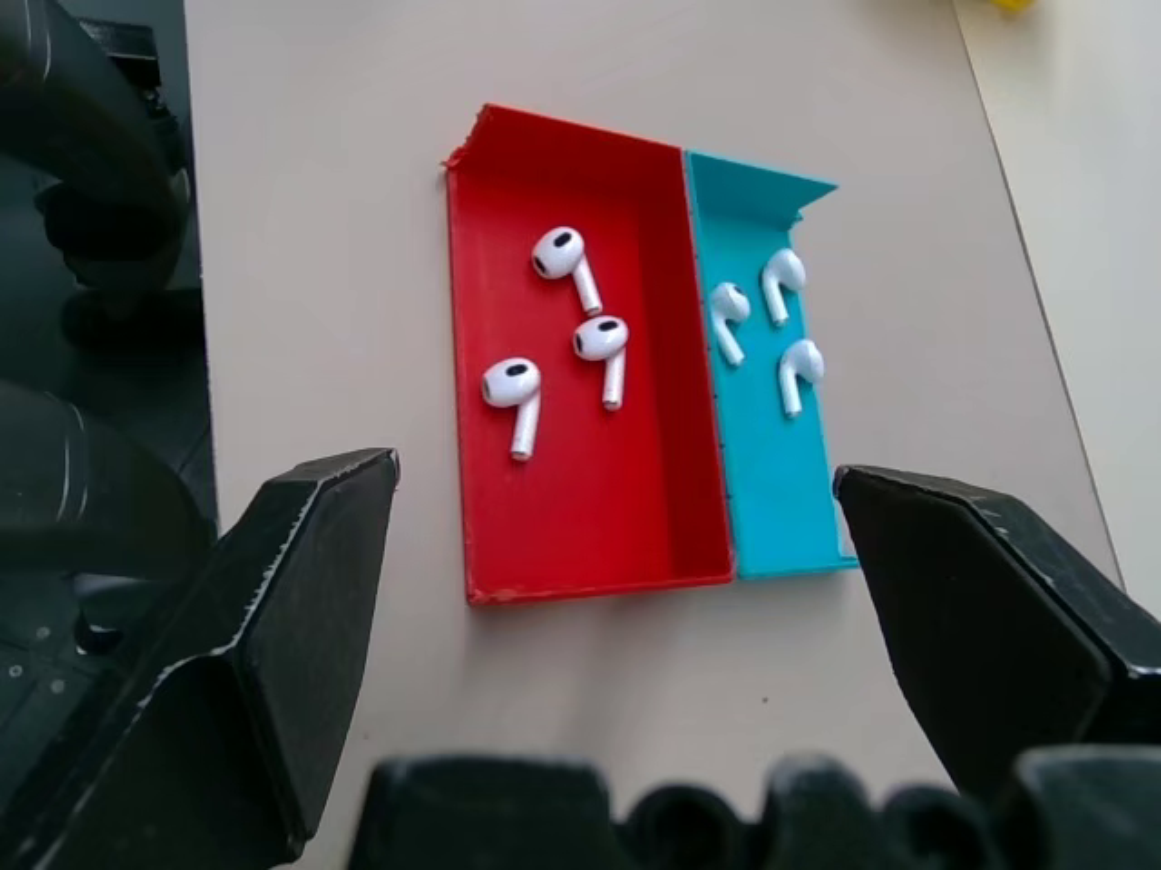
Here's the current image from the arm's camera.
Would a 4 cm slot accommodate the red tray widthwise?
No

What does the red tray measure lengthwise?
About 14.5 cm

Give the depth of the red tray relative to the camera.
About 22.5 cm

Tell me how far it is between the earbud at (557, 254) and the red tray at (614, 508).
About 8.3 cm

